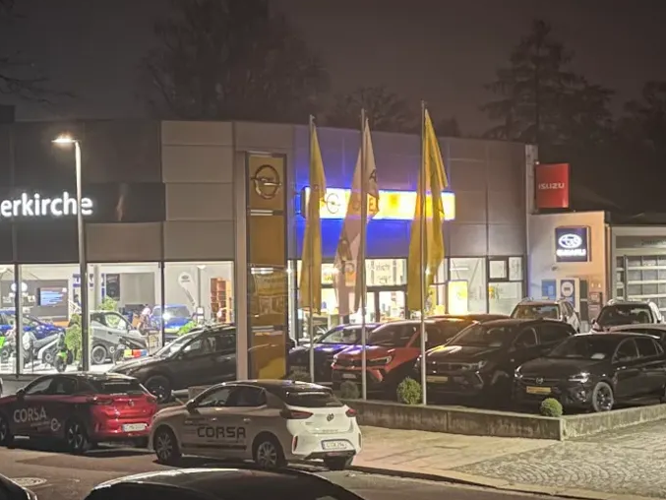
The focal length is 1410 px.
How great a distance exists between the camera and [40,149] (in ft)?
120

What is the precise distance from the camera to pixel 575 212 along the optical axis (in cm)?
4664

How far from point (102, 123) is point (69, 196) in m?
2.08

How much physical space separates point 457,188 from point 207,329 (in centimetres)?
1480

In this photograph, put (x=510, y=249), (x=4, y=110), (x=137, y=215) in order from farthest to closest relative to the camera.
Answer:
1. (x=4, y=110)
2. (x=510, y=249)
3. (x=137, y=215)

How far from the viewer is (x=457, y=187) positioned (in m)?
44.0

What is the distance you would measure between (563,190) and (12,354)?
63.1ft

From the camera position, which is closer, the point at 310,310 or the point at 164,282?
the point at 310,310

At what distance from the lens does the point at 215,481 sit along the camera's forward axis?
9.13 m

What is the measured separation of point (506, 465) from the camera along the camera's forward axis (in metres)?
19.5

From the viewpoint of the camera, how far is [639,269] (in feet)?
158

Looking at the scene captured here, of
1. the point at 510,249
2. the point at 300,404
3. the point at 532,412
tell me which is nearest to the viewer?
the point at 300,404

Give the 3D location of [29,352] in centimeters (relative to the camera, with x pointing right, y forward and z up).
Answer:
(-803, 3692, -272)

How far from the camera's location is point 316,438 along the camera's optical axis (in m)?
19.2

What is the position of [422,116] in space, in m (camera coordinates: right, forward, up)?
(1.62, 25.73, 2.42)

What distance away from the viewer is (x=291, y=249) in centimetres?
3780

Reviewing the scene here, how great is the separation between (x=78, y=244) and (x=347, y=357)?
10.1m

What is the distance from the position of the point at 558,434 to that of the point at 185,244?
653 inches

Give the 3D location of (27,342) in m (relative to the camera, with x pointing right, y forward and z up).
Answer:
(-8.10, 36.98, -2.44)

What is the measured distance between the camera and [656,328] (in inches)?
1165

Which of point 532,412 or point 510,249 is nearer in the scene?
point 532,412

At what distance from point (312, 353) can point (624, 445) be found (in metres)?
8.03

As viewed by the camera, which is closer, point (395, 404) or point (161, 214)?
point (395, 404)
